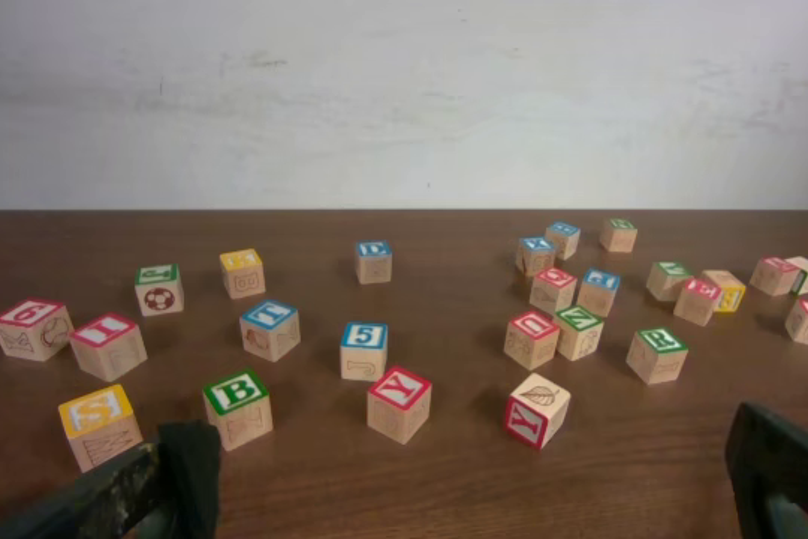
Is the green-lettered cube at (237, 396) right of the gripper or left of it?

I'd say left.

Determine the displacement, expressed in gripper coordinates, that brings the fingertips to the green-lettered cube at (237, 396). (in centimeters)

You'd move 13 cm to the left, 12 cm down and 16 cm forward.

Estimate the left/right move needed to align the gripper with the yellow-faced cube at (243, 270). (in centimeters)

My estimate is 19 cm to the left.

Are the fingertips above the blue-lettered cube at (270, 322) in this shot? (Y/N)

N.

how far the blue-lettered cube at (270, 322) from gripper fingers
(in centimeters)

About 29 cm from the blue-lettered cube at (270, 322).

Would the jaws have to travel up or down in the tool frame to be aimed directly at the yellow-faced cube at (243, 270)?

For pointing at the yellow-faced cube at (243, 270), the required vertical shift in the gripper frame is down.

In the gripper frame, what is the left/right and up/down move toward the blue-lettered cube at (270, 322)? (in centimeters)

The sideways and vertical offset from the gripper's axis to the blue-lettered cube at (270, 322) is 14 cm to the left and 12 cm down.

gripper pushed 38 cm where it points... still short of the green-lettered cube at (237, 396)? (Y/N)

N

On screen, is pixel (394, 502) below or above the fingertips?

In the shot, pixel (394, 502) is below the fingertips.

